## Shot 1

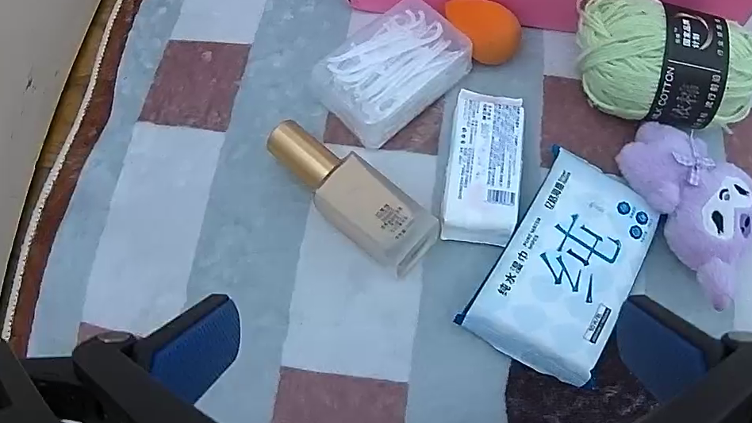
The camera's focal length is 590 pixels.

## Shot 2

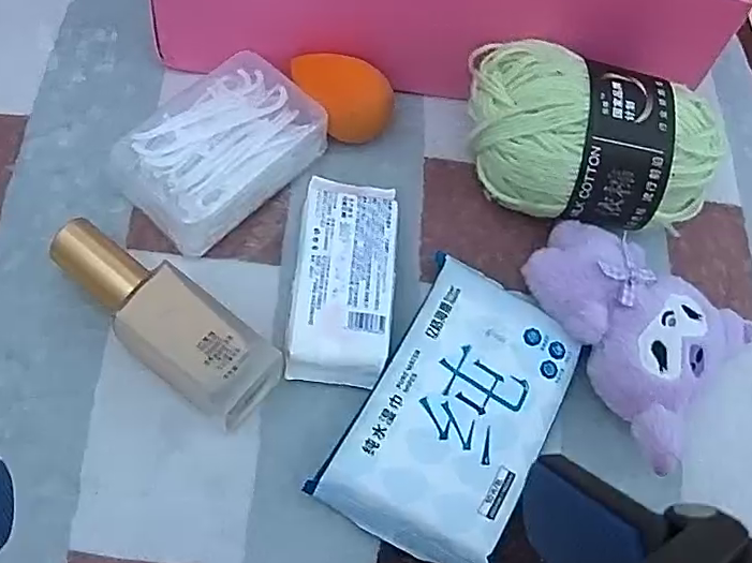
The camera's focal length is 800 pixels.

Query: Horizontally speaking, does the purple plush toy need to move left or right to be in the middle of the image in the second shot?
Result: left
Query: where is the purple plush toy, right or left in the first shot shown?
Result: right
